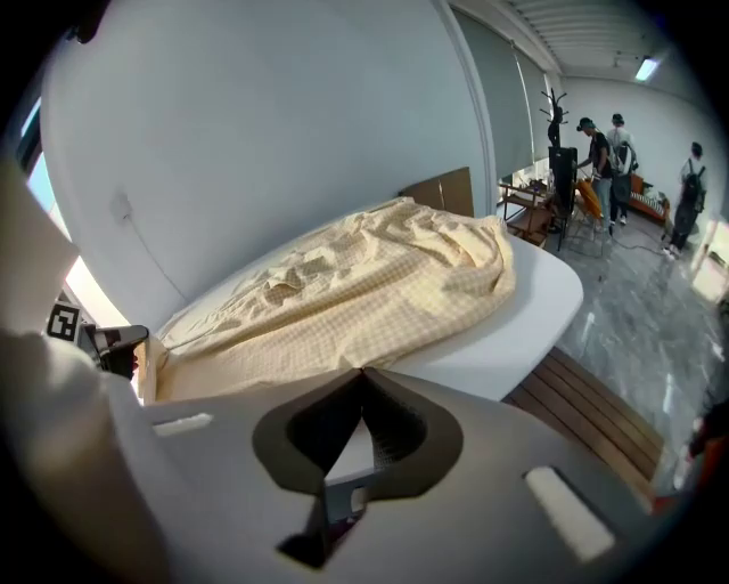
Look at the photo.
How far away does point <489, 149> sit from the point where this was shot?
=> about 883 millimetres
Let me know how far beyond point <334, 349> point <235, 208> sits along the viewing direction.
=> about 377 millimetres
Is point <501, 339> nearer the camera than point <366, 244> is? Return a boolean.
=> true
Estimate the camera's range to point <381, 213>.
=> about 303 millimetres
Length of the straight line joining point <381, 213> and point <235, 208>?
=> about 573 millimetres
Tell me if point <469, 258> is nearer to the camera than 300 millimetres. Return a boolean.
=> true
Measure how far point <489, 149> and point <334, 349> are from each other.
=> about 1593 millimetres
